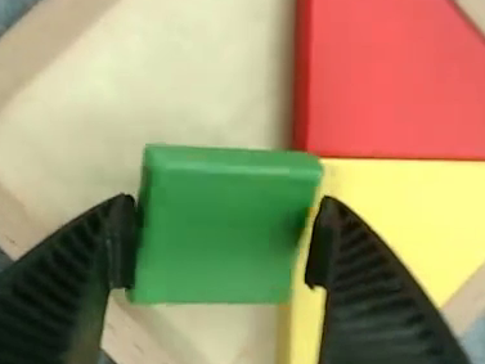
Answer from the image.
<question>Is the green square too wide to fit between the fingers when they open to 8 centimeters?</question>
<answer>No</answer>
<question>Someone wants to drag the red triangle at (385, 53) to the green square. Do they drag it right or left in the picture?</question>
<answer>Left</answer>
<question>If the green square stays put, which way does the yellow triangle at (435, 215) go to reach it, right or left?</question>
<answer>Left</answer>
